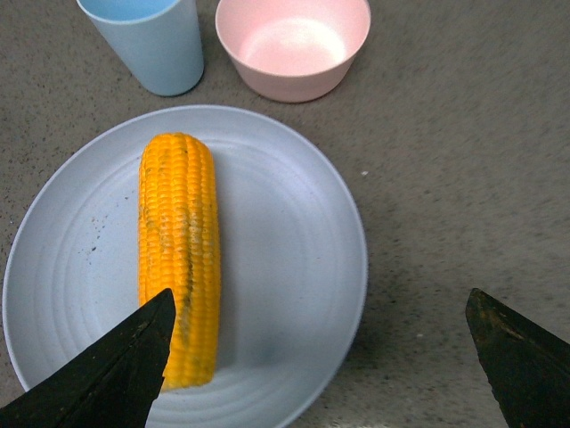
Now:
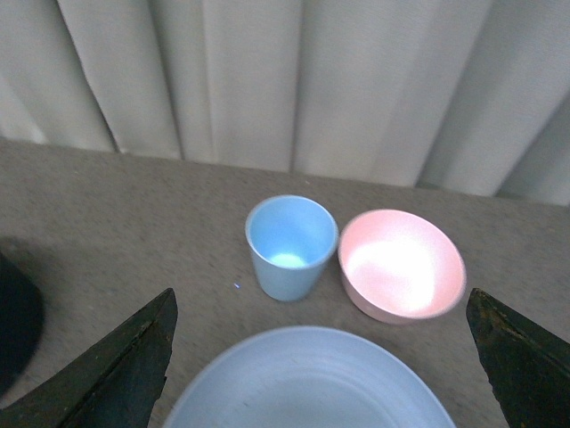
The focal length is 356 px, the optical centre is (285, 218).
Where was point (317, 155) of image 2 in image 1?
out of view
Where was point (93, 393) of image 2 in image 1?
on the gripper
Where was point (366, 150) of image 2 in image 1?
out of view
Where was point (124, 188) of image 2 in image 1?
out of view
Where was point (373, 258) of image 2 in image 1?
[276, 37]
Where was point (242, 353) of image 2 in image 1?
[109, 144]
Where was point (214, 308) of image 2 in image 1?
[91, 115]
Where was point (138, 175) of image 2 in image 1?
out of view
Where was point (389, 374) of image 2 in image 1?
[279, 147]
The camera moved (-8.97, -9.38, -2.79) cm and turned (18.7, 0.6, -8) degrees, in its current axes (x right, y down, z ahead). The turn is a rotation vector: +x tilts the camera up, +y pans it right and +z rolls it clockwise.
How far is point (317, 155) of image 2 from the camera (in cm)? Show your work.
In image 1: out of view, so can't triangulate
Estimated depth ≈ 44.5 cm
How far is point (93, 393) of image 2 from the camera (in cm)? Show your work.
In image 1: it moves with the camera, so can't triangulate
Estimated depth ≈ 6.4 cm
